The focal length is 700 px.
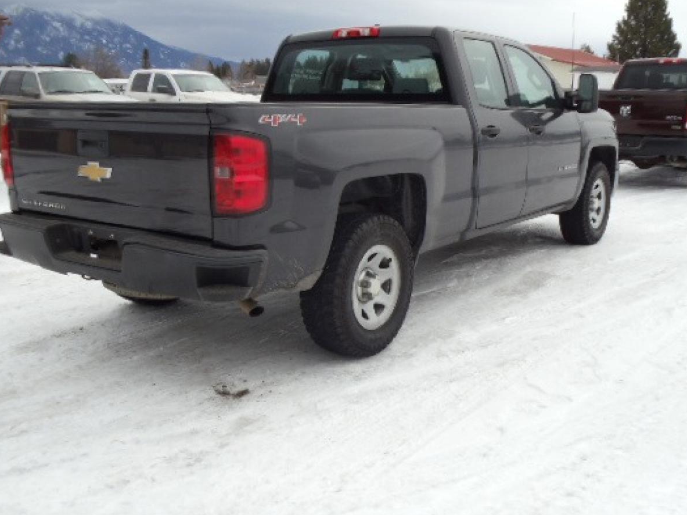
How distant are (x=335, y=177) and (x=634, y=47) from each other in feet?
236

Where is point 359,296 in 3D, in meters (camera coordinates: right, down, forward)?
(0.09, 0.22, 3.87)

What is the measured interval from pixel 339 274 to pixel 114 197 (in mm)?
1184

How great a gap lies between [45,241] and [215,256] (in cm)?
111

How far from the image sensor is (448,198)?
173 inches

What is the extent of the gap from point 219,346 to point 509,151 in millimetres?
2456

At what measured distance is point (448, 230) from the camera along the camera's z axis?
451 centimetres

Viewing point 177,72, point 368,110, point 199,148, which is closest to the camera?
point 199,148

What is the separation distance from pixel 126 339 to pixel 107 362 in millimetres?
340

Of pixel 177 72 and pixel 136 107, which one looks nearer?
pixel 136 107

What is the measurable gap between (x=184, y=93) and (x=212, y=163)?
15.1 meters

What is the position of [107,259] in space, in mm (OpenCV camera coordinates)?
(-1184, 9, 3511)

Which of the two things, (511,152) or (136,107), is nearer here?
(136,107)

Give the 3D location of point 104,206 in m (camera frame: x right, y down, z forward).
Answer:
(-1.19, -0.25, 3.49)

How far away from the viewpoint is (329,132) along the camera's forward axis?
3.45 metres

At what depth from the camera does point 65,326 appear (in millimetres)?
4556

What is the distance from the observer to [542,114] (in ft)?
18.1

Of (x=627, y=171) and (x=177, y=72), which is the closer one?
(x=627, y=171)

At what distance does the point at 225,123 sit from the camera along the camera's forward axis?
305cm

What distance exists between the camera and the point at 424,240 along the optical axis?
14.1 ft

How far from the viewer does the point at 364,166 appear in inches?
145

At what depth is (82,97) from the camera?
15337 millimetres

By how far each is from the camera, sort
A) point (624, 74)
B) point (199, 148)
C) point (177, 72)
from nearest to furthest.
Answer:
1. point (199, 148)
2. point (624, 74)
3. point (177, 72)
